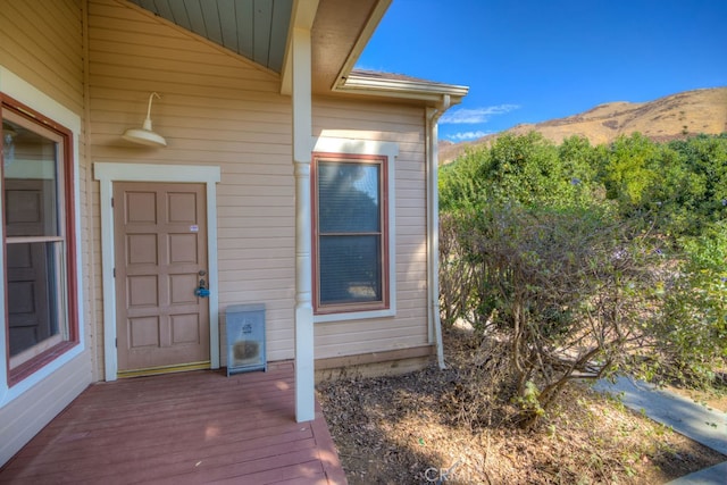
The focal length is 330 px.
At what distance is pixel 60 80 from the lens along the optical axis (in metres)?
2.59

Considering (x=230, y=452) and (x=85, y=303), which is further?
(x=85, y=303)

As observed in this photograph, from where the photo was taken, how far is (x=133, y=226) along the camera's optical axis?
3.08 m

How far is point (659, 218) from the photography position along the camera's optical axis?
2383mm

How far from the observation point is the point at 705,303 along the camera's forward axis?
1938 millimetres

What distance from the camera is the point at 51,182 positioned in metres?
2.56

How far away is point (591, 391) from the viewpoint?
2578 millimetres

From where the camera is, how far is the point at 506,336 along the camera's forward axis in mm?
2854

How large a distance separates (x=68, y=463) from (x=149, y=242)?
5.80ft

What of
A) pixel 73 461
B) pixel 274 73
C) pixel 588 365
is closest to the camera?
pixel 73 461

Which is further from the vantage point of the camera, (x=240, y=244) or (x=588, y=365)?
(x=240, y=244)

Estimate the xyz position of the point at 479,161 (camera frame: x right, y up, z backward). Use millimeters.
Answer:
(3510, 2432, -10031)

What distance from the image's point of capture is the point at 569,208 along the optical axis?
3.13 m

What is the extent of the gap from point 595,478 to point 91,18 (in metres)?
5.44

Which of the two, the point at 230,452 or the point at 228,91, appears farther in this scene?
the point at 228,91

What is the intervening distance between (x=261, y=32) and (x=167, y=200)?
173cm

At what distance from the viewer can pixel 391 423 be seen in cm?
288

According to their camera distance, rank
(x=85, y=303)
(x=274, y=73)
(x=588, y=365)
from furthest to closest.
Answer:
(x=274, y=73)
(x=85, y=303)
(x=588, y=365)

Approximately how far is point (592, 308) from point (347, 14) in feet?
8.15

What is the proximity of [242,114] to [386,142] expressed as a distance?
1.54m

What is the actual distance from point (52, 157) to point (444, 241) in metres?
4.43

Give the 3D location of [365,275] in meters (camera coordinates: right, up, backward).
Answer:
(0.02, -0.37, -3.76)

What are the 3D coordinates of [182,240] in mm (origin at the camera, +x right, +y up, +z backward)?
(-1738, 22, -3191)
